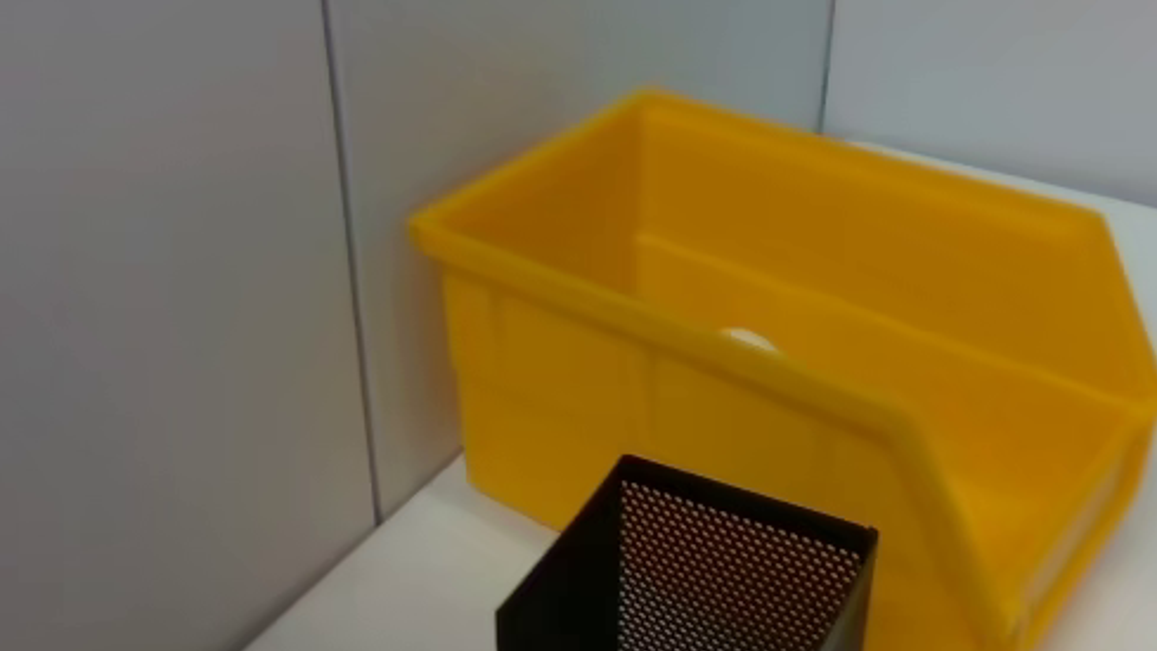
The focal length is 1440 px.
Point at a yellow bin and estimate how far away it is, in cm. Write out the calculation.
Location: (893, 344)
Opposite edges: (446, 300), (1133, 486)
Apparent size = sqrt((1133 - 446)^2 + (486 - 300)^2) = 712 px
Real size ≈ 24.1 cm
Depth = focal length * real size / apparent size = 1440 * 24.1 / 712 = 48.7 cm
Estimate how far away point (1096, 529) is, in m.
0.479
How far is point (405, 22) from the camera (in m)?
0.462
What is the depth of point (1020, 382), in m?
0.510
